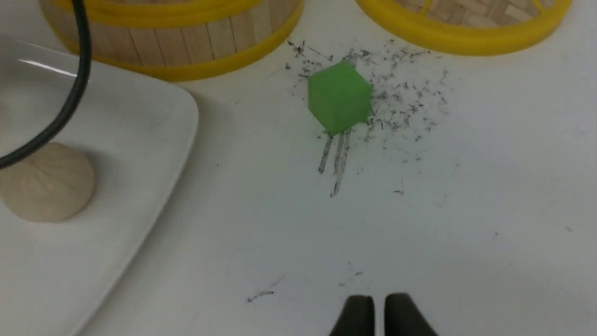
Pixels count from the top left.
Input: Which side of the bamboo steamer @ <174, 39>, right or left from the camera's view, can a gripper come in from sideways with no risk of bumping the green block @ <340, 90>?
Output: Left.
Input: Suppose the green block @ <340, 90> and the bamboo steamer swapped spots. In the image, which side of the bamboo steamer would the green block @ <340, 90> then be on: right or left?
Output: Left.
